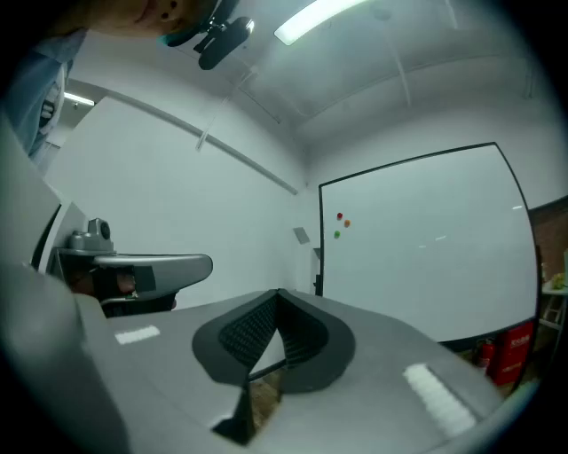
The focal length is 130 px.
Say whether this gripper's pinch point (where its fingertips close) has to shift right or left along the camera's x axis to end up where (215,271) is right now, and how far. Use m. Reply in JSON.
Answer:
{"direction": "left", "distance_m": 0.474}

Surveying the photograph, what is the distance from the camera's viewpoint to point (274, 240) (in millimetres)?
1334

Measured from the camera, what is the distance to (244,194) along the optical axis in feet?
3.82

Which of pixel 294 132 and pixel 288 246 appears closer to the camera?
pixel 288 246

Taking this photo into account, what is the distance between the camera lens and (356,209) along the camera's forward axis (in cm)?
66.1

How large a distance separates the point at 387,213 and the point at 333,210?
0.955 feet

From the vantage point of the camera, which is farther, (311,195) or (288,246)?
(311,195)

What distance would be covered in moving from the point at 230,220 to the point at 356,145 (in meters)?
1.73

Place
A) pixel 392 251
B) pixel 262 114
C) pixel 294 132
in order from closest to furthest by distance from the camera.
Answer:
pixel 392 251
pixel 262 114
pixel 294 132

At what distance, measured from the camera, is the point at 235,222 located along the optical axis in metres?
1.06

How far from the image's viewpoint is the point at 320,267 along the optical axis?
2.314 ft

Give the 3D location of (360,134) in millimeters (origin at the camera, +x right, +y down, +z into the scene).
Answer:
(1027, -1215, 1439)

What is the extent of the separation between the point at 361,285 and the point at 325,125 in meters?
2.07

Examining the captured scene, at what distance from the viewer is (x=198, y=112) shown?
0.85 m

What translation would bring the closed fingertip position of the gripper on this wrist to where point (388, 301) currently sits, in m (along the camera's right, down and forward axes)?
(0.461, 0.276, 0.341)

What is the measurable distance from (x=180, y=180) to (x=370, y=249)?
48.45 inches

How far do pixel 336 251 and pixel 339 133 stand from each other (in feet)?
6.24

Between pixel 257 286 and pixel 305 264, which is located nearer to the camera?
pixel 257 286

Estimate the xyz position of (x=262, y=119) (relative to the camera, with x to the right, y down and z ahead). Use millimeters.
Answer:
(-270, -1346, 1427)

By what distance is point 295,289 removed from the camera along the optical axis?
55.80 inches

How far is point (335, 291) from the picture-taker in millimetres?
618

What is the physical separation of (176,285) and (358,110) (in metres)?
2.27

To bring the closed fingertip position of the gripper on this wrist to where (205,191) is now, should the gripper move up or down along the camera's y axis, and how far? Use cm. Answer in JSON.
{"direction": "up", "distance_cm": 31.1}

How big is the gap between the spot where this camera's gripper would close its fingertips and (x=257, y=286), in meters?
1.10

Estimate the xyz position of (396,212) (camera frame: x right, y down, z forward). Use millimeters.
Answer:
(532, -62, 523)

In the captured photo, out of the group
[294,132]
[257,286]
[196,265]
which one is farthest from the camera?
[294,132]

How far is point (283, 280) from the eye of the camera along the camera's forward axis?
51.57 inches
